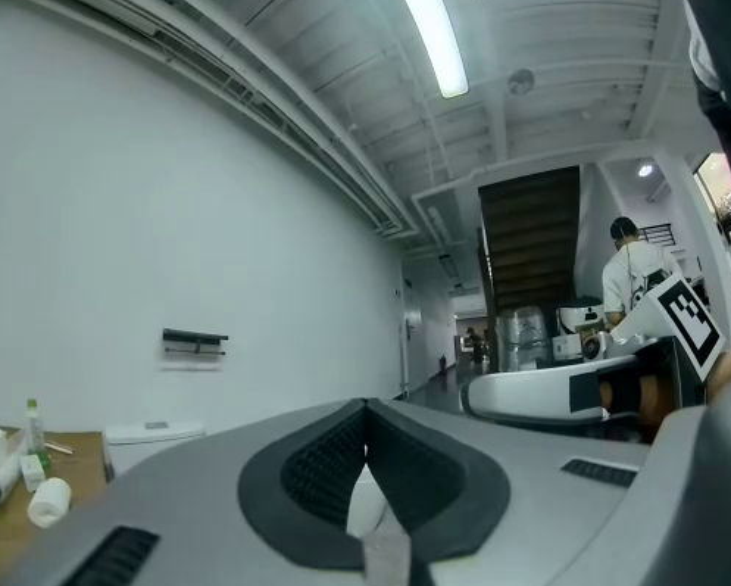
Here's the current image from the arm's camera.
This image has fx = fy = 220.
The spot at pixel <503, 114> lies at roughly 1.39 m from the camera.
Relative to the camera, the spot at pixel <215, 412> sits at a depth of 0.89 m.
The segment joining the spot at pixel <296, 111> and the spot at pixel <505, 173> has a length of 2.11 m.
The camera sees the spot at pixel <455, 301> at a depth of 4.30 m.
The spot at pixel <296, 111> and the spot at pixel <505, 173> differ in depth, and the closer of them is the spot at pixel <296, 111>.
The spot at pixel <458, 124> is at a depth of 1.71 m.
The depth of the spot at pixel <281, 379> is 1.28 m.
